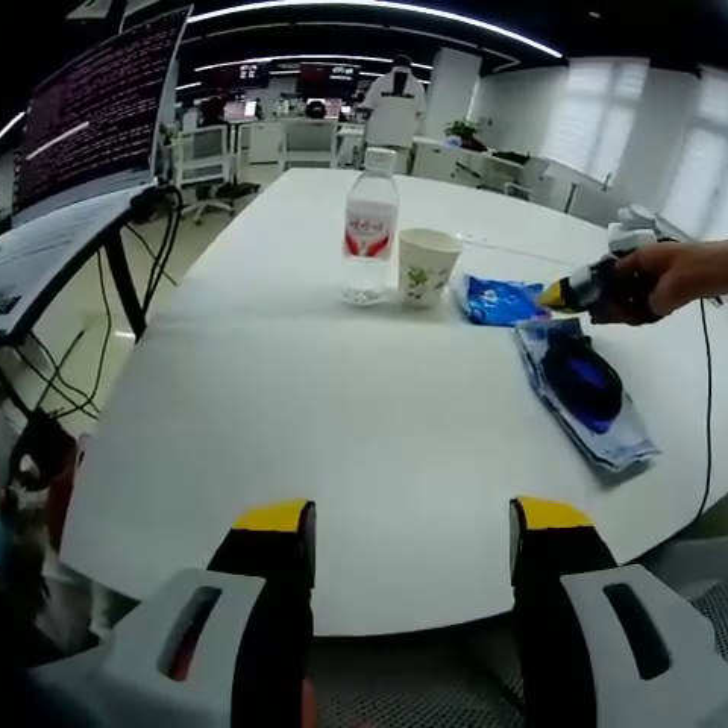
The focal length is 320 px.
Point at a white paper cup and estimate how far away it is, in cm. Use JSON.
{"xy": [426, 251], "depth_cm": 32.8}
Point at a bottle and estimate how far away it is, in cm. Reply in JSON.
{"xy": [373, 197], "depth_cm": 28.6}
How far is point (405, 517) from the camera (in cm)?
20.4
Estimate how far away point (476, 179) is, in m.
3.536
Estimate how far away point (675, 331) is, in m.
0.551
